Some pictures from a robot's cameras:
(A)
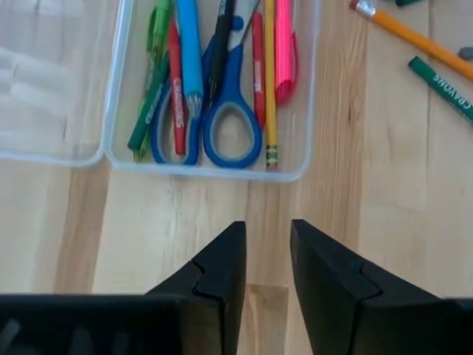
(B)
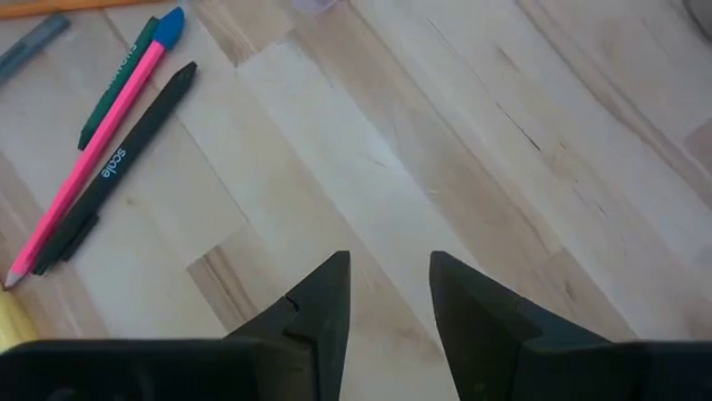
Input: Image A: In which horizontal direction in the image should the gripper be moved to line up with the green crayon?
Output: Right.
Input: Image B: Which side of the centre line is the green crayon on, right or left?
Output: Left.
